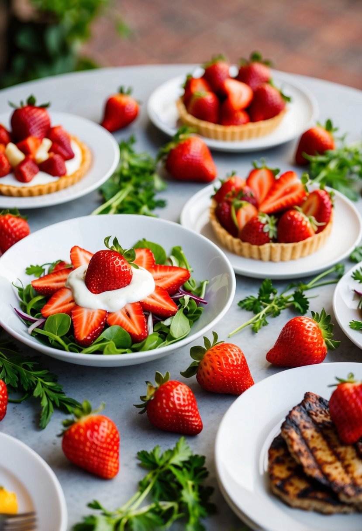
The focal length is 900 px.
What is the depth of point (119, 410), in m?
0.650
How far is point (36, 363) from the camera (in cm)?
67.1
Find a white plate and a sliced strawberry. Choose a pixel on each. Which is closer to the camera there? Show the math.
White plate: pixel (279, 136), depth ≈ 95.7 cm
Sliced strawberry: pixel (283, 194), depth ≈ 78.7 cm
Comparison: 78.7 < 95.7
Answer: sliced strawberry
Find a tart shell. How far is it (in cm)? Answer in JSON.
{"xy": [269, 247], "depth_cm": 76.7}
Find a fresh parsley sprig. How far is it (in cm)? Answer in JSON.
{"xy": [282, 299], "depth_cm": 73.4}
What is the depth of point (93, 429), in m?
0.588
